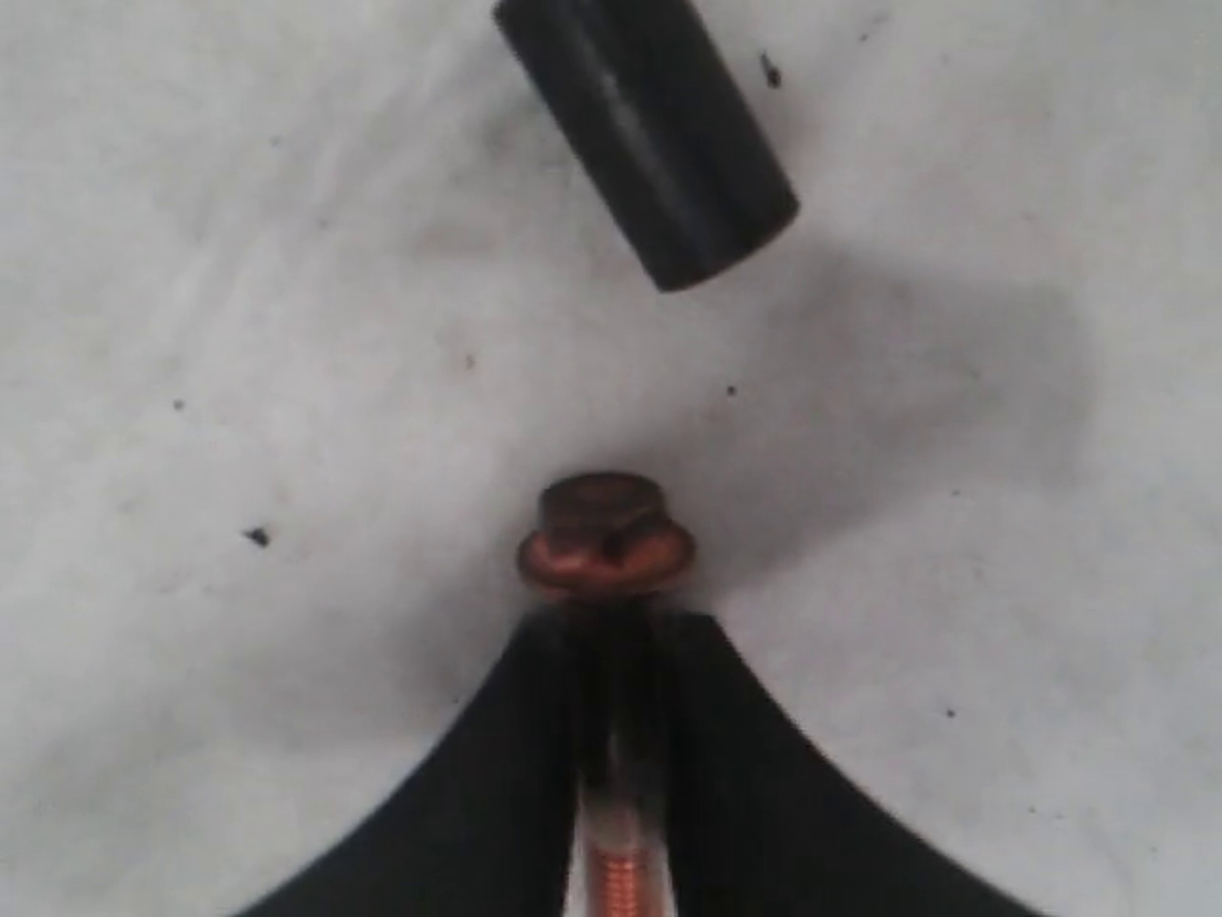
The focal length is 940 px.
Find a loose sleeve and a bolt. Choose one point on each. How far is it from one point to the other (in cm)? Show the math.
Loose sleeve: pixel (646, 136), depth ≈ 9.7 cm
Bolt: pixel (606, 547), depth ≈ 10.5 cm
Gap in the image plane ≈ 4.4 cm
Depth gap = 10.5 − 9.7 = 0.8 cm
Total distance = √(gap in the image plane² + depth gap²) = √(4.4² + 0.8²) = 4.5 cm
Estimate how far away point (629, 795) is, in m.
0.11
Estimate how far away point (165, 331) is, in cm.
11.0
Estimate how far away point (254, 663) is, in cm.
12.2
